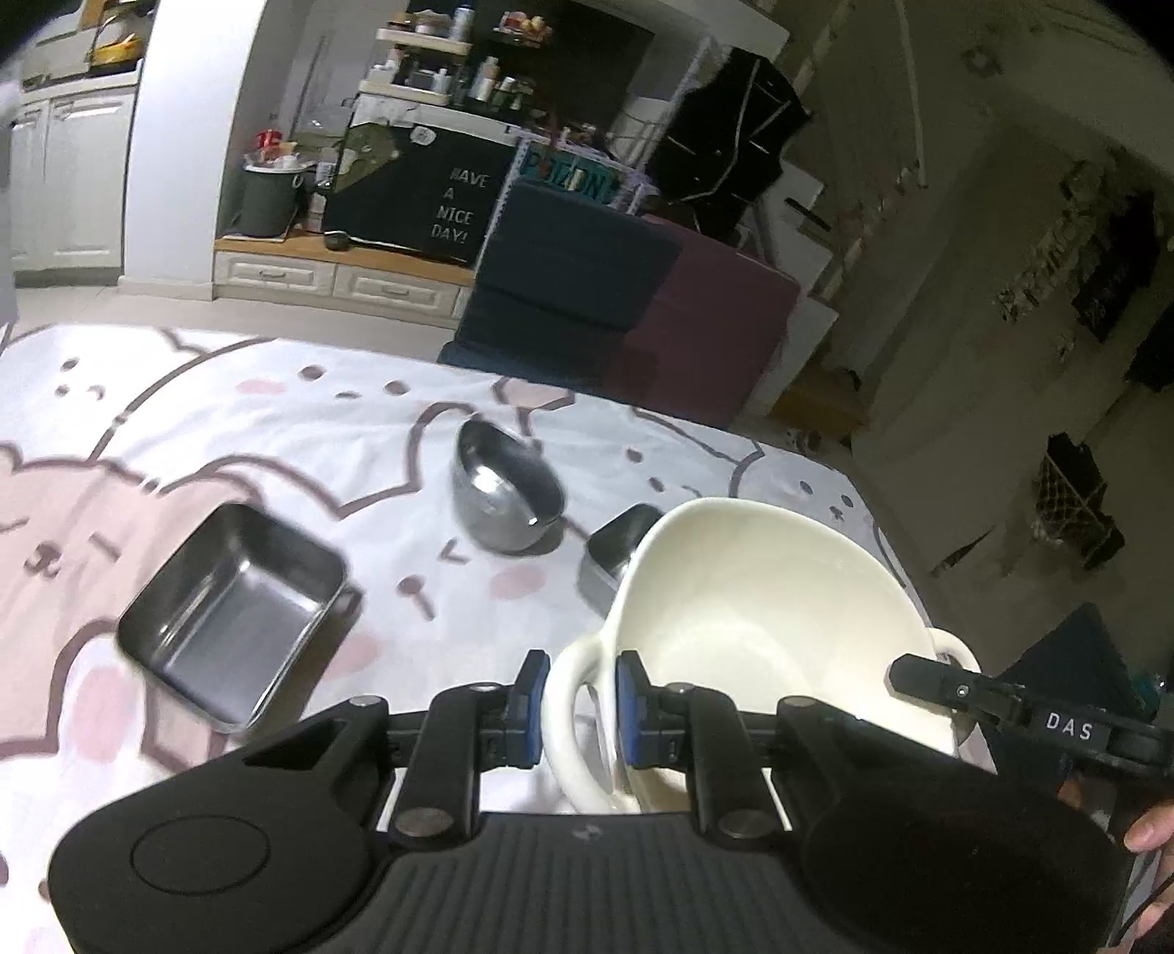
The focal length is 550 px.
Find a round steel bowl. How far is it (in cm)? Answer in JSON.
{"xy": [506, 491], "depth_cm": 46.9}
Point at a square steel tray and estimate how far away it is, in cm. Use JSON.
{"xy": [236, 623], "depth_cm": 29.9}
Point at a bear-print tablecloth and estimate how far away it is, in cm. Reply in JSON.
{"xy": [147, 412], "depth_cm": 36.1}
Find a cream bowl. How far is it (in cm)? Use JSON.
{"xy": [764, 608], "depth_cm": 22.0}
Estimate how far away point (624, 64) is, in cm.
161.0
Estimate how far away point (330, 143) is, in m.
1.525
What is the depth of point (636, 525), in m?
0.469
